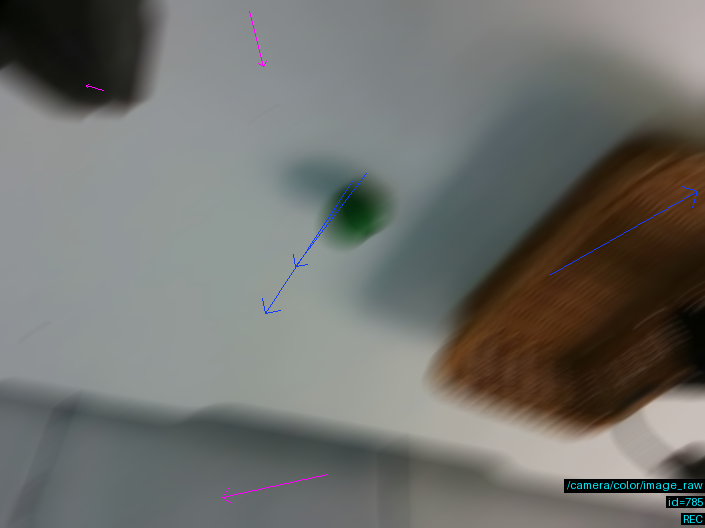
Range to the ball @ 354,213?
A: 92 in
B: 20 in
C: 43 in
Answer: B
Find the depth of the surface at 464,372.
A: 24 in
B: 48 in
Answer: A
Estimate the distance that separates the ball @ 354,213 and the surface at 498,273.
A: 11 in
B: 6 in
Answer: B
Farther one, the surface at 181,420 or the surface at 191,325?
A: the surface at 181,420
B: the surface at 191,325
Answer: A
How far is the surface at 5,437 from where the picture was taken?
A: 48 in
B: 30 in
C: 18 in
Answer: B
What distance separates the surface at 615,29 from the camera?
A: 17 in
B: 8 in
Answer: A
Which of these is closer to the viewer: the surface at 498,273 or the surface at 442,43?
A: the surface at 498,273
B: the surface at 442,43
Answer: B
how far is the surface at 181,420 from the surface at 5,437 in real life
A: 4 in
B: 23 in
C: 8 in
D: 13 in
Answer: C
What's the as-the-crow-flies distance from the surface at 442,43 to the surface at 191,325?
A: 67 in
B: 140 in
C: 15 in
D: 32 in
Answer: C
